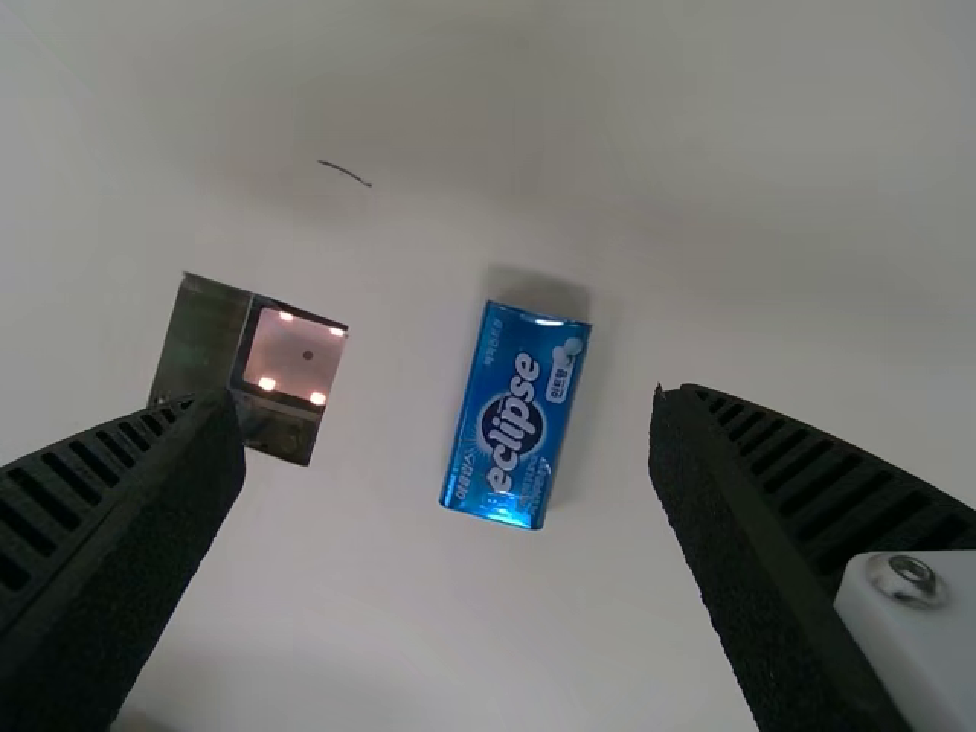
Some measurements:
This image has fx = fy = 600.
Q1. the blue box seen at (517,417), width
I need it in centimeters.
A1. approx. 3.6 cm

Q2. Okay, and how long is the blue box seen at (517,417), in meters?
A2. approx. 0.074 m

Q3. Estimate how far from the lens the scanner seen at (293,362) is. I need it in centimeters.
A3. approx. 23.4 cm

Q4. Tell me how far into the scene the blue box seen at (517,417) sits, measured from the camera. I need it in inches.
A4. approx. 8.2 in

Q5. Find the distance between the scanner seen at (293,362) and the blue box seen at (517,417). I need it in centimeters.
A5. approx. 9.2 cm

